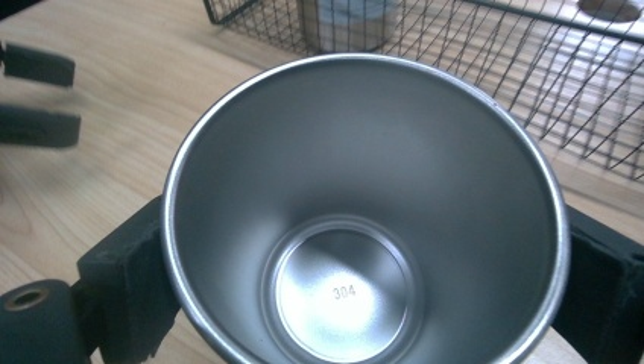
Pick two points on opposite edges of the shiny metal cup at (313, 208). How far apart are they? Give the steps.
Actual span: about 7.9 cm
Opposite edges: (163, 208), (562, 208)
Span in pixels = 562 - 163 = 399 px
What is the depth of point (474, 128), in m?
0.081
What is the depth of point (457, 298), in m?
0.086
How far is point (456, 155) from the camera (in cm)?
8.6
